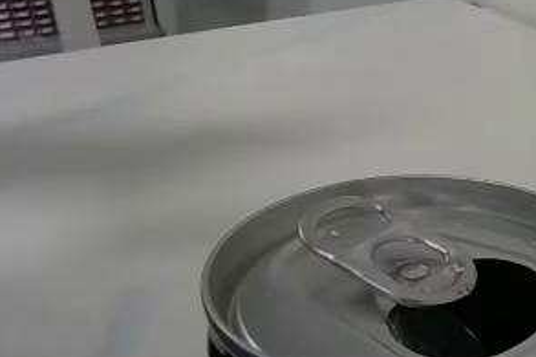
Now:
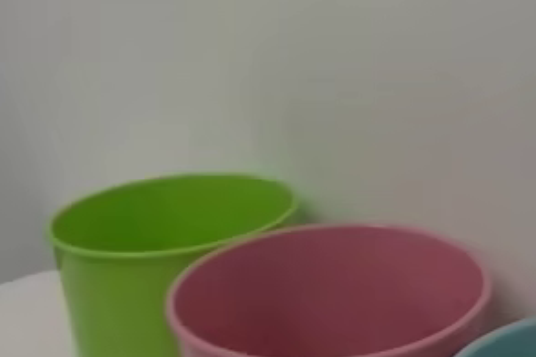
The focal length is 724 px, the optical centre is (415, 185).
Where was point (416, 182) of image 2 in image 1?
out of view
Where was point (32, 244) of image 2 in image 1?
out of view
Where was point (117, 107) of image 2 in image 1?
out of view
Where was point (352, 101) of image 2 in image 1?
out of view
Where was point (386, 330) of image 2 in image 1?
out of view
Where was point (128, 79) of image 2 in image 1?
out of view
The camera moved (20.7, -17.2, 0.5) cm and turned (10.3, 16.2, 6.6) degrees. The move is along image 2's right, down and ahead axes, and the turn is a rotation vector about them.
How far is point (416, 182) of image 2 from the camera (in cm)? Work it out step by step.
Match in image 1: out of view, so can't triangulate
Depth ≈ 46.7 cm
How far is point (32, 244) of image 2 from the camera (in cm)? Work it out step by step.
Match in image 1: out of view, so can't triangulate
Depth ≈ 106.8 cm
